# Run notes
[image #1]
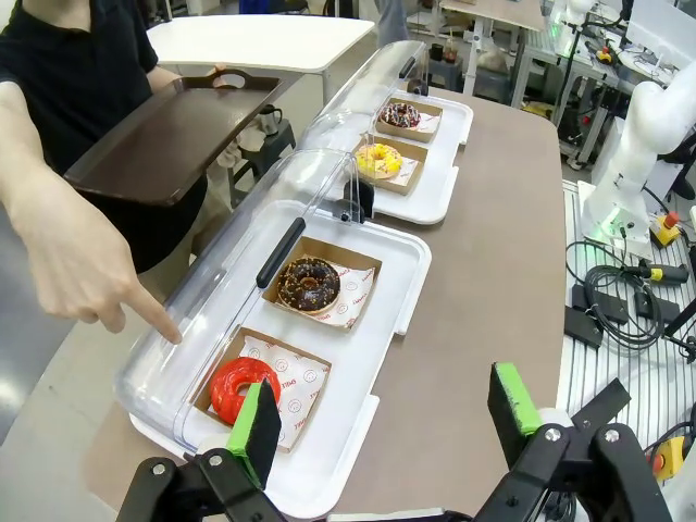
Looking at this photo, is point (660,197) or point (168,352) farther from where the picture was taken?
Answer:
Point (660,197)
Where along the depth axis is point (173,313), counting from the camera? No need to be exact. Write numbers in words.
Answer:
Three hundred ninety-one millimetres
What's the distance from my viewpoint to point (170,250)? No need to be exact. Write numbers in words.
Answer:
Eight hundred seventy-six millimetres
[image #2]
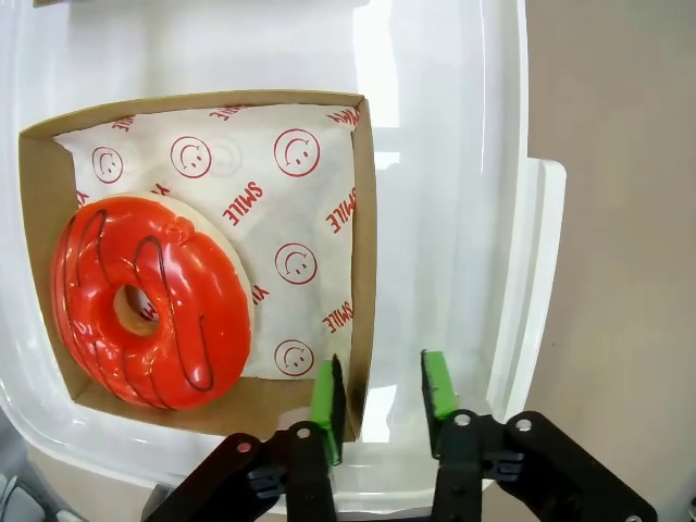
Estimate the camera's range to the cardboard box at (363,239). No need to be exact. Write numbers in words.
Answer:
One hundred forty-six millimetres
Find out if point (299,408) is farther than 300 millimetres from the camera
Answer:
No
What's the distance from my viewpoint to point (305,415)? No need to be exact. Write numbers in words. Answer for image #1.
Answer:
Four hundred eighty-three millimetres
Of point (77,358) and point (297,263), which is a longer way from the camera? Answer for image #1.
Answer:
Point (77,358)
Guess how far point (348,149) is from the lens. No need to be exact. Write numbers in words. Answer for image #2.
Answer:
One hundred forty-five millimetres
